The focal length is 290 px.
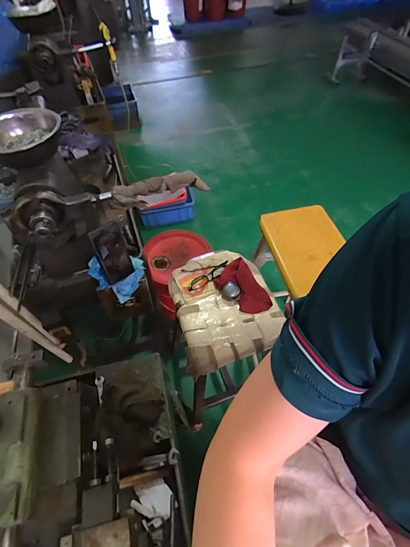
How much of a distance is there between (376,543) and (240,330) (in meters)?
0.410

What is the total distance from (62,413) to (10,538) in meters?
0.157

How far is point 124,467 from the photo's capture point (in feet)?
1.747

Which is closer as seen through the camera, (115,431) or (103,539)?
(103,539)

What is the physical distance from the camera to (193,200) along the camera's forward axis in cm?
189.1

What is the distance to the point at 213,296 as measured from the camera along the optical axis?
76.3cm

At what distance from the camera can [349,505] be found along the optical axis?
1.128ft

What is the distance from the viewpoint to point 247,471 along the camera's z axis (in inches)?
9.93

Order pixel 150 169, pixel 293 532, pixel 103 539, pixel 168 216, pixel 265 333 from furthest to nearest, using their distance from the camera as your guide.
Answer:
1. pixel 150 169
2. pixel 168 216
3. pixel 265 333
4. pixel 103 539
5. pixel 293 532

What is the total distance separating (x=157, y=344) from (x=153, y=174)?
1.432 m

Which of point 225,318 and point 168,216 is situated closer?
point 225,318

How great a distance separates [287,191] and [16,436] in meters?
2.093

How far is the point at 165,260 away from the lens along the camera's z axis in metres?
1.269

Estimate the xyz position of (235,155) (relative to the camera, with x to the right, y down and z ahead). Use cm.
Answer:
(24.6, -95.8, 234.6)

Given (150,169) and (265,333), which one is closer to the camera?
(265,333)

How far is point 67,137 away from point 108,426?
0.747 m

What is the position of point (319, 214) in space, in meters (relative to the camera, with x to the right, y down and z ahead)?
(0.336, -0.173, 0.847)

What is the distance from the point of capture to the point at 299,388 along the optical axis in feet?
0.719

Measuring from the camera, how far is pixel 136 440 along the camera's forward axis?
1.759 ft

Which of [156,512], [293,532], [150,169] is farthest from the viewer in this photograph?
[150,169]

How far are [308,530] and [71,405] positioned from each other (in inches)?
14.66

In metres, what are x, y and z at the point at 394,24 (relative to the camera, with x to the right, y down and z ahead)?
(1.331, -1.751, 2.031)

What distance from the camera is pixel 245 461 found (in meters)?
0.252
